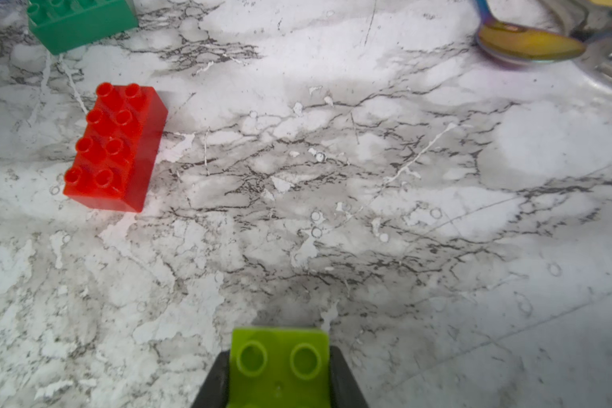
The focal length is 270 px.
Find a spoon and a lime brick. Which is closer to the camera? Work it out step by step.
Spoon: at (517, 44), depth ≈ 13.5 cm
Lime brick: at (279, 397), depth ≈ 7.7 cm
Depths: 7.7 < 13.5
Closer to the camera: lime brick
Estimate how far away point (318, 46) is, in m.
0.159
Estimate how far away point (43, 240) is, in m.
0.134
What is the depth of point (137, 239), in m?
0.131
